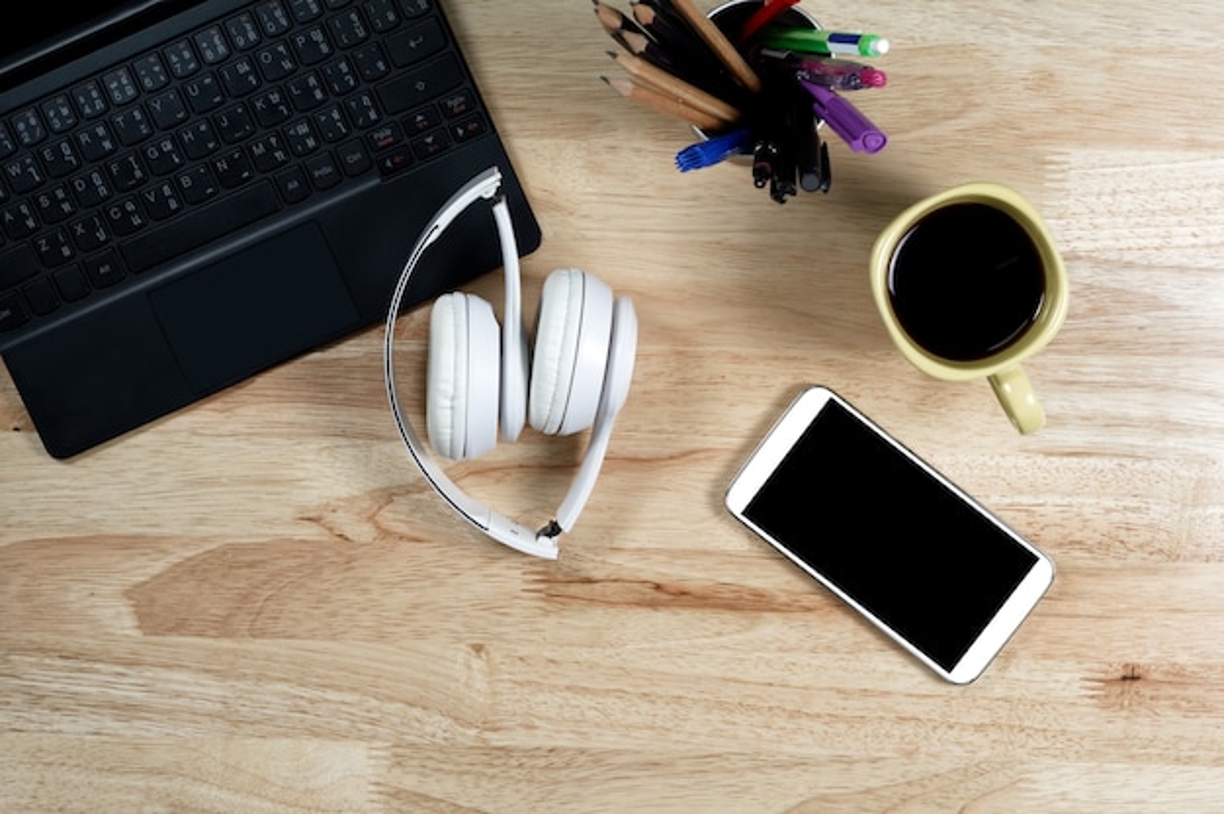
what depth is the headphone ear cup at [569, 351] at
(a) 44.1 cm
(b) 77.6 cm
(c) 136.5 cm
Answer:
(b) 77.6 cm
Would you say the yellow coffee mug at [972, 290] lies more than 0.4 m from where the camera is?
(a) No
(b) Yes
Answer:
(b) Yes
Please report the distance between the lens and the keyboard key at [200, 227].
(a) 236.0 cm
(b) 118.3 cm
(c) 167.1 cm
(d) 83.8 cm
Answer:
(d) 83.8 cm
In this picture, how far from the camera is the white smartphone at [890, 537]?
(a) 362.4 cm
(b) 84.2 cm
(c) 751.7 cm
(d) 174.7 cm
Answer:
(b) 84.2 cm
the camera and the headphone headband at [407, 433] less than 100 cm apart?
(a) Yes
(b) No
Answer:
(a) Yes
